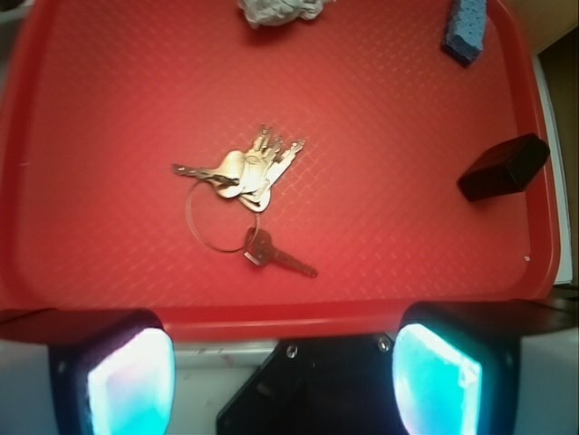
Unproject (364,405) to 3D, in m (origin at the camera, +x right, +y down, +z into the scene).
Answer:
(0.054, 0.112, 0.177)

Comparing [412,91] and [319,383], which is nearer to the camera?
[319,383]

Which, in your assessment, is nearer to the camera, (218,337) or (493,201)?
(218,337)

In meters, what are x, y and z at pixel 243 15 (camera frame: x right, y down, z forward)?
(-0.024, -0.156, 0.219)

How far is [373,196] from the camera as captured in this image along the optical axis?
8.46 inches

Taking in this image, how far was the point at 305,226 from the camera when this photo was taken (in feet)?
0.676

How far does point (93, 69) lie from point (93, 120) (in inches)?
1.56

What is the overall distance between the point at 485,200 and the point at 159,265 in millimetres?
249

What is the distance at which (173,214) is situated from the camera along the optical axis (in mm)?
197

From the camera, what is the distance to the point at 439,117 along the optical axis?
230 millimetres

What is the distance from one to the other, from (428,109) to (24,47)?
29.8 centimetres

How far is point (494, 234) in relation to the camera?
0.227m

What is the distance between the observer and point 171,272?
19.2 centimetres

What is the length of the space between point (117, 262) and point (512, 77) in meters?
0.359

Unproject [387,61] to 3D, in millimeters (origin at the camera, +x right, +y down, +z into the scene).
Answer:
(88, -127, 229)

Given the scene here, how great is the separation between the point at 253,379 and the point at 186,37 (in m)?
0.238

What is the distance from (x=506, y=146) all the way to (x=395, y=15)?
138mm

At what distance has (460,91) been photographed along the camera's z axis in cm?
23.7

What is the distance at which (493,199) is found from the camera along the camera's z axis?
23.1 cm

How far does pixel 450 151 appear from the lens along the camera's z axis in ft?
0.750

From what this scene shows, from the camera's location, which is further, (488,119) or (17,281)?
(488,119)
